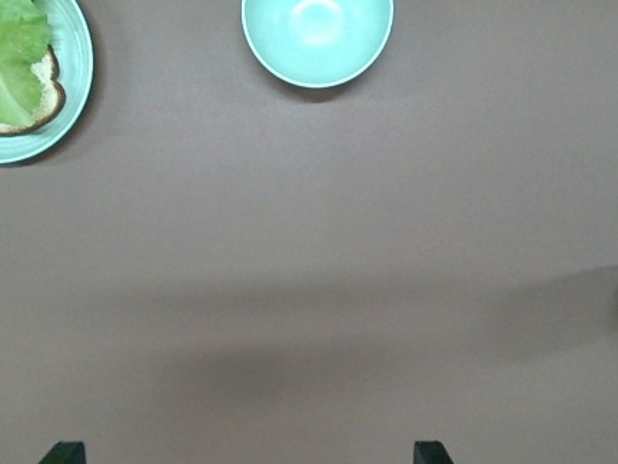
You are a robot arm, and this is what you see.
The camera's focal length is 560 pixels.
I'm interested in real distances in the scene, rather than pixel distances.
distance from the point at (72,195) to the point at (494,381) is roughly 19.1 inches
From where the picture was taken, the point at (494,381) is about 23.6 inches away.
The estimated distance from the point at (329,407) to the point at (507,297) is 8.7 inches.
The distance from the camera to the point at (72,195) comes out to 21.9 inches.
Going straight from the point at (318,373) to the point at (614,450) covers 13.4 inches.
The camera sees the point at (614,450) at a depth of 24.2 inches.
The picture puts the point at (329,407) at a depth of 23.4 inches.
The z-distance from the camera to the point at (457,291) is 23.1 inches.
